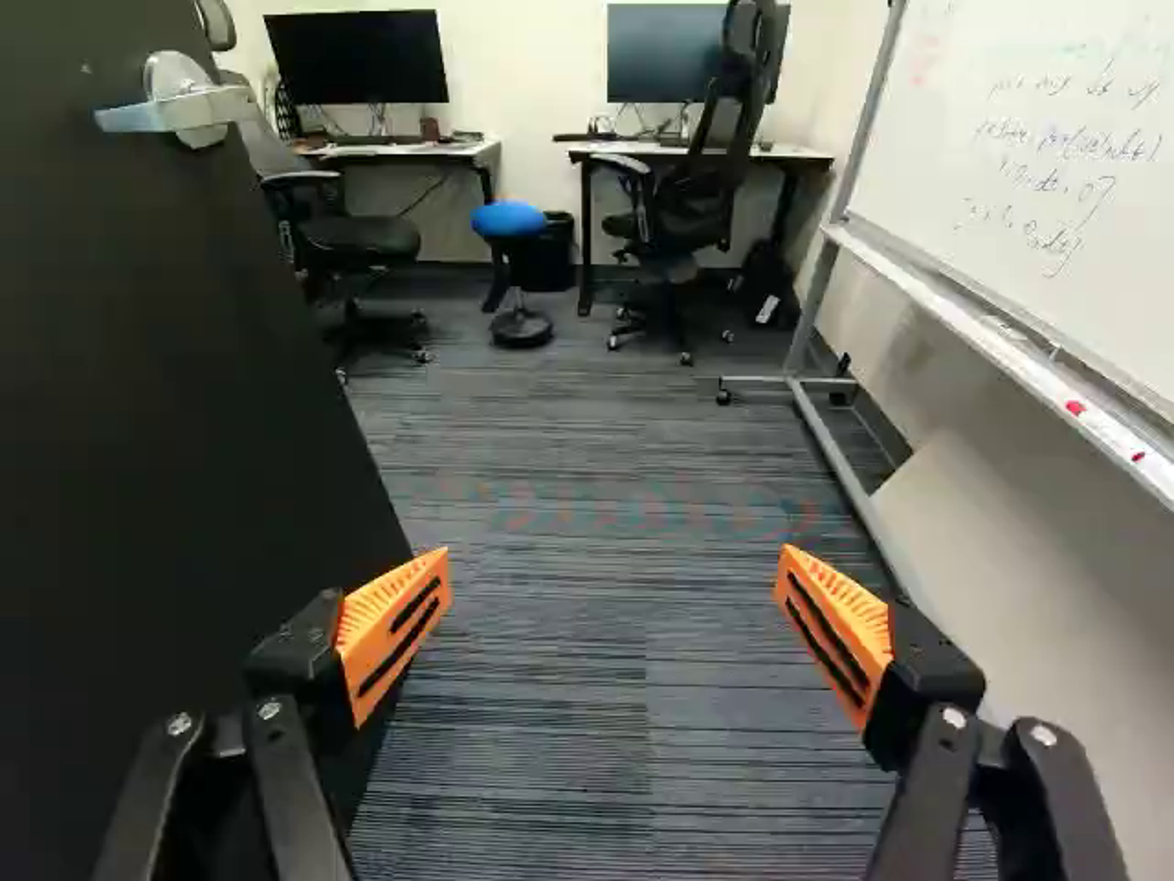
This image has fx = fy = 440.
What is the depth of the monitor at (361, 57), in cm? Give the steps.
Actual span ≈ 78.4 cm
Opposite edges: (278, 59), (441, 56)
Apparent span = √((441 - 278)² + (59 - 56)²) = 163 px
Depth = focal length · actual span / apparent span = 440 · 78.4 / 163 = 211.6 cm
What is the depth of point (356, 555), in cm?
73.4
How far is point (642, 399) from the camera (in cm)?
183.4
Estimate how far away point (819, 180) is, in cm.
218.0
